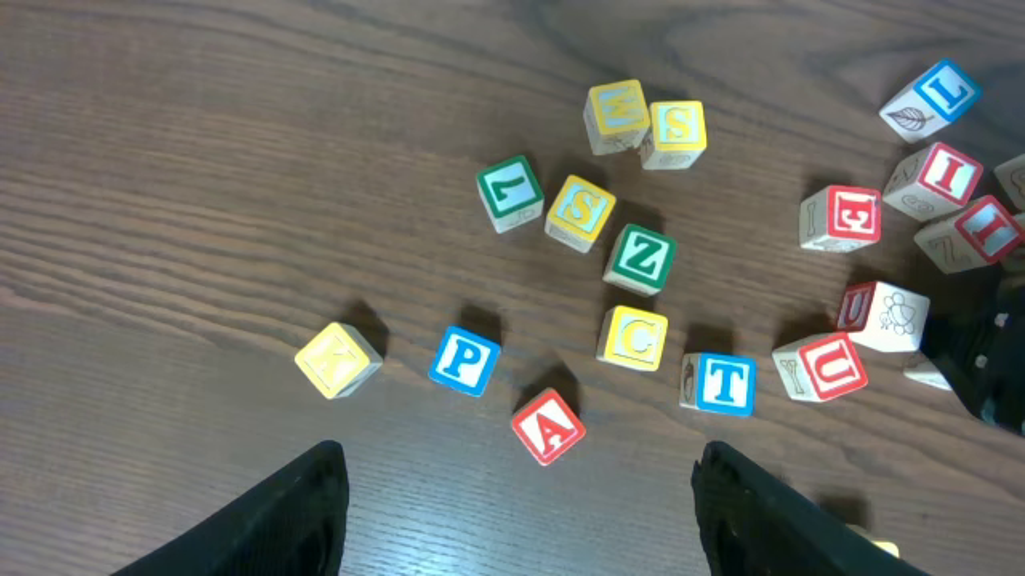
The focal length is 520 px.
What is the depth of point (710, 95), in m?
0.33
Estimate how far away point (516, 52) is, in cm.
33.8
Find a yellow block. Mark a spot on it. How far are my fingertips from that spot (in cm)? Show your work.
Where the fingertips would meet: at (511, 472), depth ≈ 9.5 cm
Yellow block: at (617, 104), depth ≈ 29.9 cm
Ahead = object depth - fingertip depth = 29.9 - 9.5 = 20.4 cm
Right of the fingertips ≈ 5.9 cm
Down from the fingertips ≈ -14.0 cm
Distance = sqrt(ahead^2 + right^2 + down^2) = sqrt(20.4^2 + 5.9^2 + (-14.0)^2) = 25.4 cm
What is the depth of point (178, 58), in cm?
33.8
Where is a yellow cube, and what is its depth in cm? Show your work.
Pixel: (635, 328)
Opposite edges: (603, 331), (664, 346)
Size in the image = sqrt((664 - 603)^2 + (346 - 331)^2) = 63 px
Physical size ≈ 3.3 cm
Distance = focal length * physical size / size in the image = 520 * 3.3 / 63 = 27.2 cm
